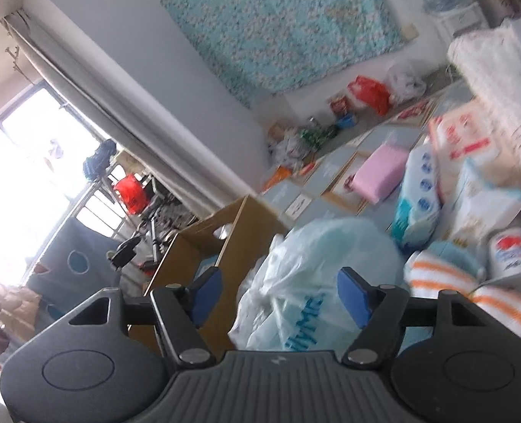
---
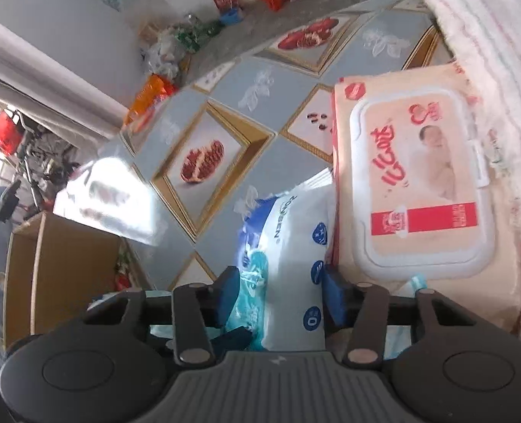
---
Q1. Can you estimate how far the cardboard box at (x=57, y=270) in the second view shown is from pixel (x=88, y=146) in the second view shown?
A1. 1.655 meters

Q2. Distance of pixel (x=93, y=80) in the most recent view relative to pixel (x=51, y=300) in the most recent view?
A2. 1.396 meters

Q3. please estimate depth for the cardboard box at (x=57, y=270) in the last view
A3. 0.260 meters

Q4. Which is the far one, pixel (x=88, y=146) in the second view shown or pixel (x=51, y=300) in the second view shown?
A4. Pixel (x=88, y=146) in the second view shown

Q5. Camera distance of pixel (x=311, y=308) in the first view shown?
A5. 0.275 meters

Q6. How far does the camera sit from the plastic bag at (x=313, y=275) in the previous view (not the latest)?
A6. 0.294 meters

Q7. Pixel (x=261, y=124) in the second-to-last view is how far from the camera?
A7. 2.126 meters

